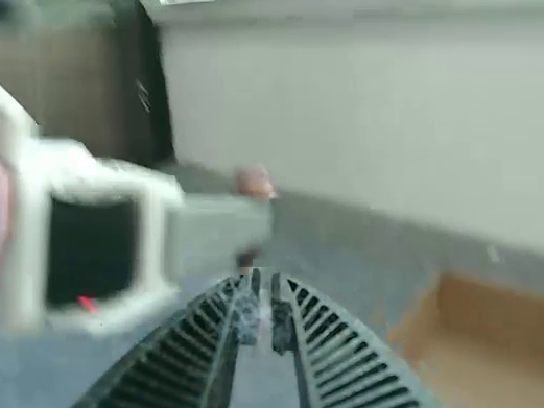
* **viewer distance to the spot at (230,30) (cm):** 64
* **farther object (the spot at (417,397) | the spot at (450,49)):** spot at (450,49)
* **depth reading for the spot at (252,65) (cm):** 63
